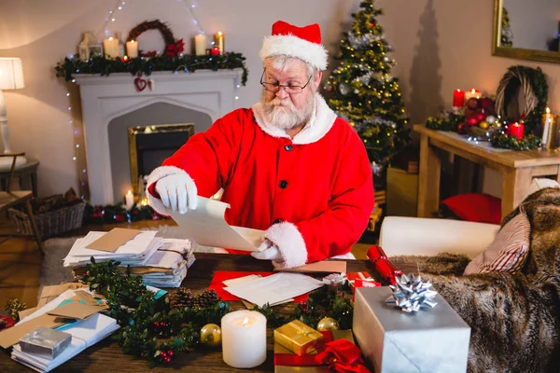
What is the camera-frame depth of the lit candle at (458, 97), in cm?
406.2
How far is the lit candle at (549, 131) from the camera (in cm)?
322.7
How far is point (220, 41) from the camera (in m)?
4.953
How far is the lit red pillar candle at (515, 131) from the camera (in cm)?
329.9
